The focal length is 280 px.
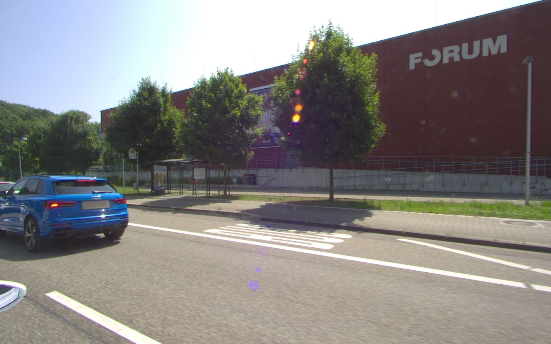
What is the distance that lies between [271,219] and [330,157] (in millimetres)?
4337

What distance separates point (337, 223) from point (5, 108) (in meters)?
106

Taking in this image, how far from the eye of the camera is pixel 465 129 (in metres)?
20.7

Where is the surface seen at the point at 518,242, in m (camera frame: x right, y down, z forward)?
(5.64, 1.45, 6.55)

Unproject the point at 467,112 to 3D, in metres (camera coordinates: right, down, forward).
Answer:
(14.05, -4.53, 20.60)

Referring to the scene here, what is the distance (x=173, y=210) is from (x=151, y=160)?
9.48 meters

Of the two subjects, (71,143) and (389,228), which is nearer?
(389,228)

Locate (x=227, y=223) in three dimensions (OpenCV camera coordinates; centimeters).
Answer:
(-168, 155, 983)

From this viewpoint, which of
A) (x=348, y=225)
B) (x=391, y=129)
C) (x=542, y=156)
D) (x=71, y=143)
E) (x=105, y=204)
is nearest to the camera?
(x=105, y=204)

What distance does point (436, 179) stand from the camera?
20.3m

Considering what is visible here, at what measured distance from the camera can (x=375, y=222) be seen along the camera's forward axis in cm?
917

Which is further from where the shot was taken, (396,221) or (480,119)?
(480,119)

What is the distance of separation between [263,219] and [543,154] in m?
19.9

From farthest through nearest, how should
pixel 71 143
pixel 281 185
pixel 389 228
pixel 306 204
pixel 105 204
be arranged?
pixel 71 143 → pixel 281 185 → pixel 306 204 → pixel 389 228 → pixel 105 204

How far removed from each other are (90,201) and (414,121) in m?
22.8

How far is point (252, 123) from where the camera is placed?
1841 cm

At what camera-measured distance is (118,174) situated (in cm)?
3932

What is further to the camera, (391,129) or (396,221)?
(391,129)

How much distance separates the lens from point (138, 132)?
2110cm

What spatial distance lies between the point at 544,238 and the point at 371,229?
3.94 meters

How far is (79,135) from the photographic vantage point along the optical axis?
98.1 ft

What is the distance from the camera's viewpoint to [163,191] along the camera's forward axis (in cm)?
2127

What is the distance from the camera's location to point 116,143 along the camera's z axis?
20.8 m
